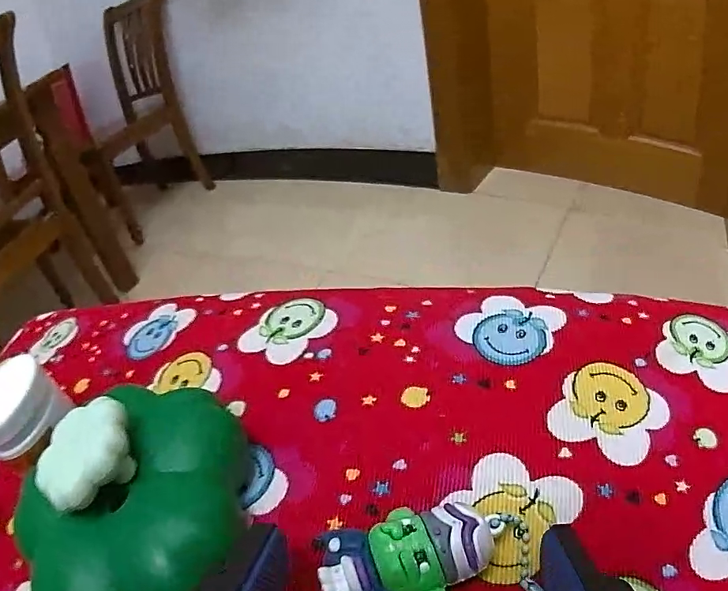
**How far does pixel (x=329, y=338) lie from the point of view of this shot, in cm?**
19

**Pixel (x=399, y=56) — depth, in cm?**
129

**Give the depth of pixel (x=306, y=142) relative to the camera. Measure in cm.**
165

